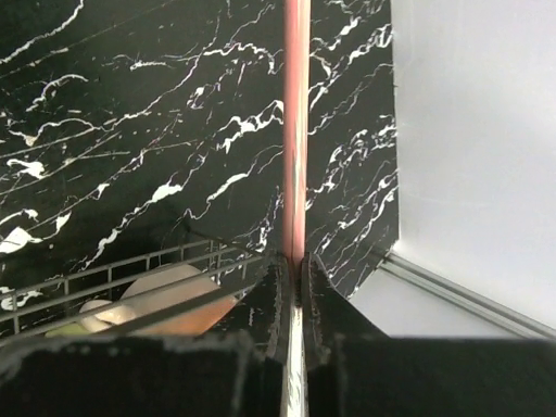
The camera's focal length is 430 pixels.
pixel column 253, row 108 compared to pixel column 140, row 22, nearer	Pixel column 140, row 22.
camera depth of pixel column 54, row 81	26.2 cm.
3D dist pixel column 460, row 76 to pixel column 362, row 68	11.6 cm.
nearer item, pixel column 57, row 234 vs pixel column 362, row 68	Pixel column 57, row 234.
